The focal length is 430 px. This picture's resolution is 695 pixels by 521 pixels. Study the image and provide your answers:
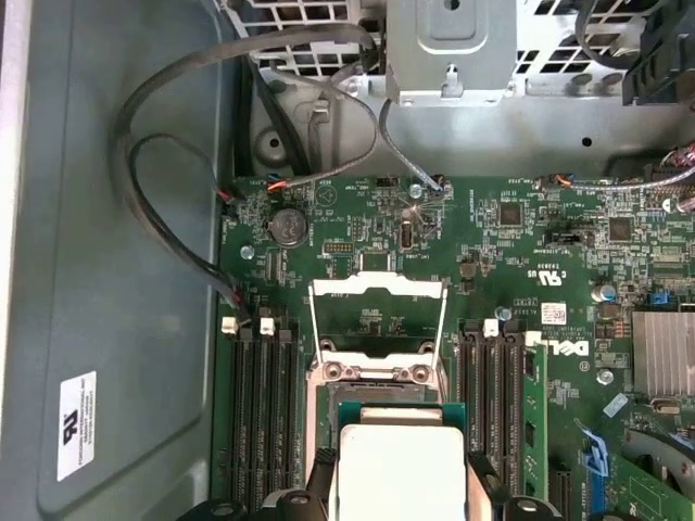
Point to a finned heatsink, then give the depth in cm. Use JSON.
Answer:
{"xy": [662, 353], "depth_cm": 21.8}

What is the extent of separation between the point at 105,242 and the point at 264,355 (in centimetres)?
10.7

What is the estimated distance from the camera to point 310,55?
233mm

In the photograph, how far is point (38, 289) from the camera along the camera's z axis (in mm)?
118

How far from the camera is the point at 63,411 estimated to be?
0.426 ft

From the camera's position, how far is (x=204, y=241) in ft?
0.75

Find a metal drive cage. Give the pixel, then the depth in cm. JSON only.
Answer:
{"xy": [452, 49], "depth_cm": 15.7}

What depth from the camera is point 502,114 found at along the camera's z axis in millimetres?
254

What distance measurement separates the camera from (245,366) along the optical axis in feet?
0.76

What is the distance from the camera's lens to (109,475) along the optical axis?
15.4cm

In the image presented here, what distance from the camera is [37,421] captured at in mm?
120

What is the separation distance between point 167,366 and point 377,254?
0.12 m

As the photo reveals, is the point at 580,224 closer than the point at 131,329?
No

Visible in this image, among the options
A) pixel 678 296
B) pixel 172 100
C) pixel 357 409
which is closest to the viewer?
pixel 357 409

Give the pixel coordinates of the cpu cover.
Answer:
(376,284)

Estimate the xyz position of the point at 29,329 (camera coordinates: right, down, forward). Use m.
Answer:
(-0.086, 0.017, 0.115)

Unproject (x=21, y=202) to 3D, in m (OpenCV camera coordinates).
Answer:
(-0.085, -0.017, 0.111)

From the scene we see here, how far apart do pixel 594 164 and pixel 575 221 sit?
0.04 meters

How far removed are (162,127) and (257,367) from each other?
0.416 ft

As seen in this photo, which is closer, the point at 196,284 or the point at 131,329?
the point at 131,329
